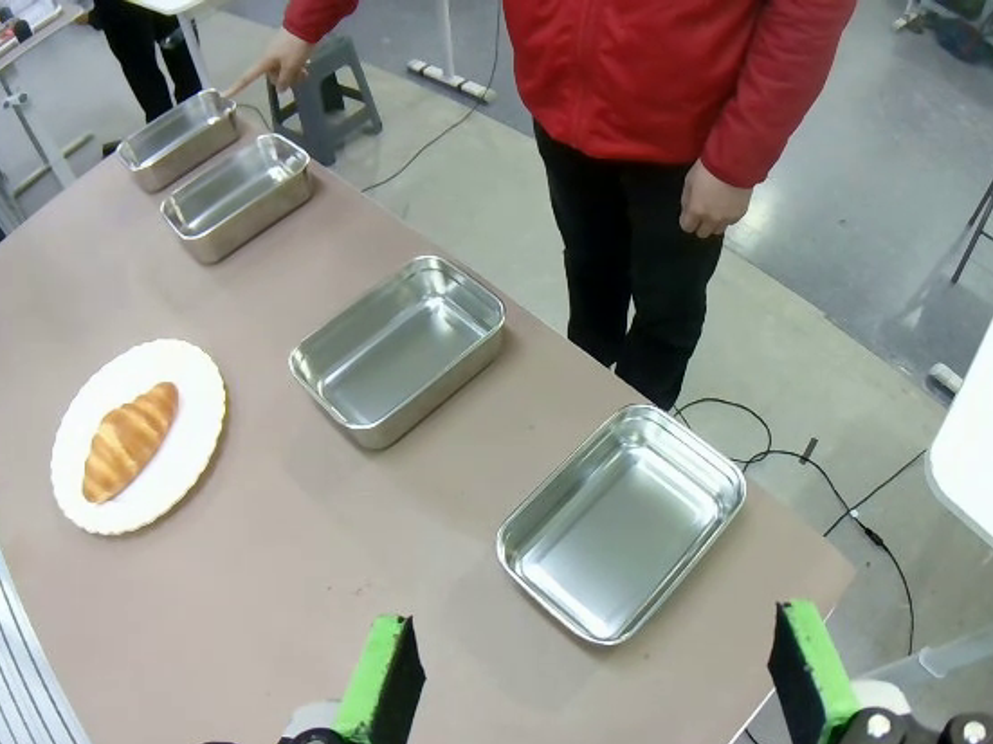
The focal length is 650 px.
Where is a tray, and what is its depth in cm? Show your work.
Position in the image: (406, 346)
Edges: (326, 409), (479, 283)
Size in pixels = √((479 − 326)² + (409 − 283)²) = 198 px
Physical size ≈ 19.0 cm
Distance = focal length × physical size ÷ size in pixels = 650 × 19.0 ÷ 198 = 62.4 cm
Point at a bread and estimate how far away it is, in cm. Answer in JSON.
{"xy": [130, 436], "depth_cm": 53.2}
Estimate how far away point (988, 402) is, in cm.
61.9
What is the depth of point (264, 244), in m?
0.708
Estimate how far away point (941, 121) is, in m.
2.459
